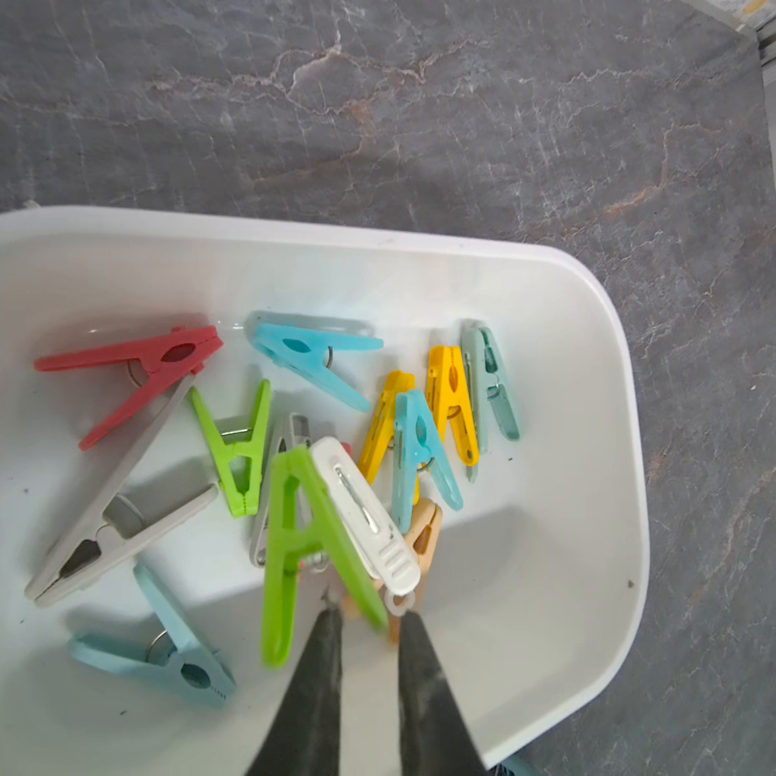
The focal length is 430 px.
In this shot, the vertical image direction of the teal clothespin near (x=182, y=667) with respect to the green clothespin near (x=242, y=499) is down.
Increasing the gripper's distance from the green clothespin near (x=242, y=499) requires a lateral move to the right.
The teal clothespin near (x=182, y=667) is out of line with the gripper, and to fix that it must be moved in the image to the right.
